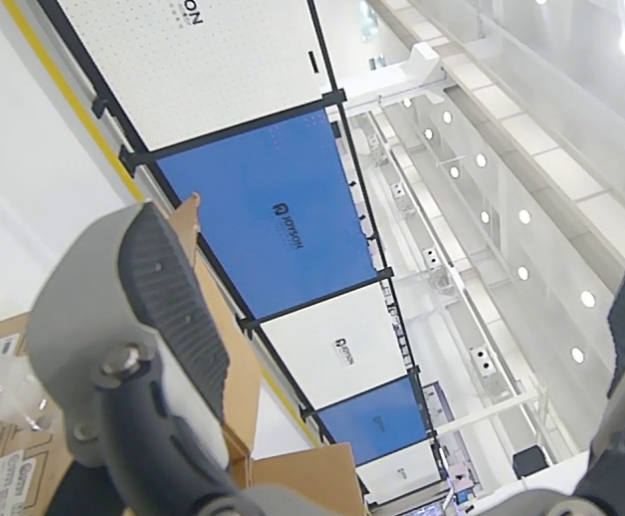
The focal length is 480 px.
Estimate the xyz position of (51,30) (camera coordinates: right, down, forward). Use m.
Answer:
(-1.167, -1.018, 2.229)

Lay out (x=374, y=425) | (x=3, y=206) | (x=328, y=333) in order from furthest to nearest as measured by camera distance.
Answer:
1. (x=374, y=425)
2. (x=328, y=333)
3. (x=3, y=206)

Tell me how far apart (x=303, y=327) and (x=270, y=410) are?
2.095ft

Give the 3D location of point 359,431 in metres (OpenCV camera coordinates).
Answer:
(0.486, 1.745, 4.907)

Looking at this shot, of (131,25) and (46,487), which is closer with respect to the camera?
(46,487)

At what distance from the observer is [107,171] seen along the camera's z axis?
94.58 inches

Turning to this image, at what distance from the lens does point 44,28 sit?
218.5 centimetres

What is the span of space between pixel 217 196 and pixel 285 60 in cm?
92.3

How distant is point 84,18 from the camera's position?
85.49 inches

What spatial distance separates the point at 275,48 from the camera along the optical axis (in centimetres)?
236.5

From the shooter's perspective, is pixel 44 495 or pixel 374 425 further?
pixel 374 425

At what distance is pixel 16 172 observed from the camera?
1.746m

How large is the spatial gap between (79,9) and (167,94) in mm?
507

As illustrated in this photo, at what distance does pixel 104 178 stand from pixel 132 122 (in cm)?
38.7

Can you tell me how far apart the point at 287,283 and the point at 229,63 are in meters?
1.594

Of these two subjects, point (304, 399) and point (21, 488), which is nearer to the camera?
point (21, 488)

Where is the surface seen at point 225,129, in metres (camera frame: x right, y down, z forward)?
(-0.465, -0.701, 2.637)

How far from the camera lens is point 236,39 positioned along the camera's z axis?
231.0cm

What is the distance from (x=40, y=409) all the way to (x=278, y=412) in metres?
3.666

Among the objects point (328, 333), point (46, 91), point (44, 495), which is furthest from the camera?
point (328, 333)

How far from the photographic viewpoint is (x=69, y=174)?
81.49 inches

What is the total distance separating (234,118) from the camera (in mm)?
2600

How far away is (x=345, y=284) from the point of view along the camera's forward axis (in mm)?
3590
